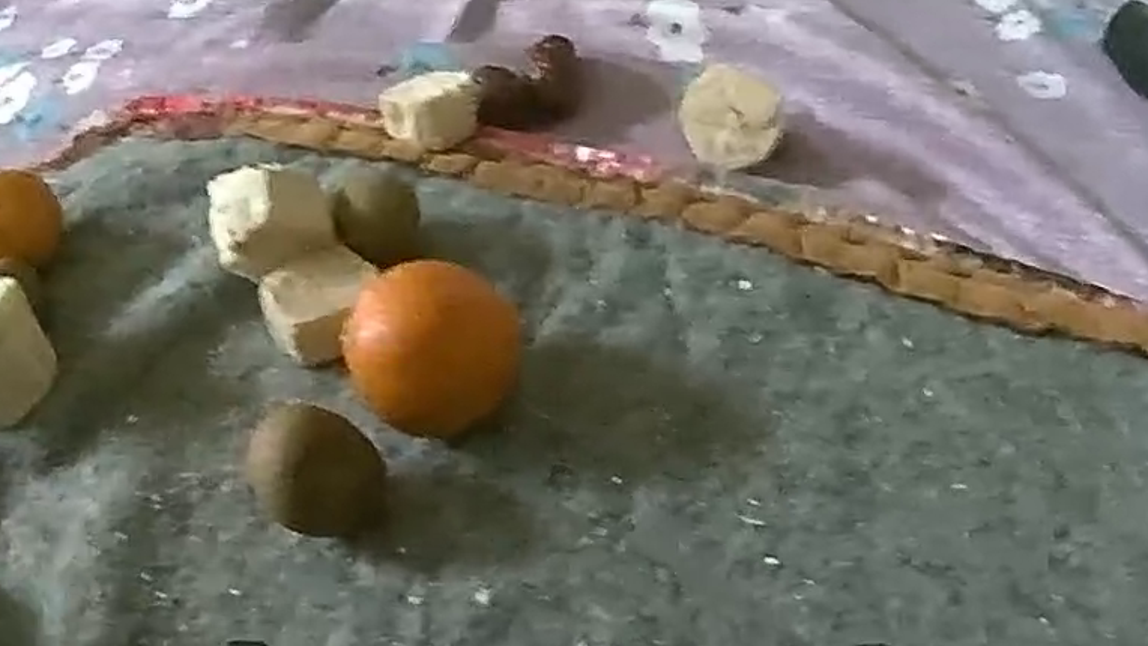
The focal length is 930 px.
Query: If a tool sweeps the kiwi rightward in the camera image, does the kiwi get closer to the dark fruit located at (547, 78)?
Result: yes
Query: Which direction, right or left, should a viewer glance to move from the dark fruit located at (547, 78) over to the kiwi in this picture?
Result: left
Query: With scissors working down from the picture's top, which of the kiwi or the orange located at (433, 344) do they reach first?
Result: the orange
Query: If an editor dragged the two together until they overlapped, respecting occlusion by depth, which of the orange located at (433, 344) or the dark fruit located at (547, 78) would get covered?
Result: the dark fruit
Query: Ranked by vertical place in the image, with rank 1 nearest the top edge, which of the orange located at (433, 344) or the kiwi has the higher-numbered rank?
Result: the kiwi
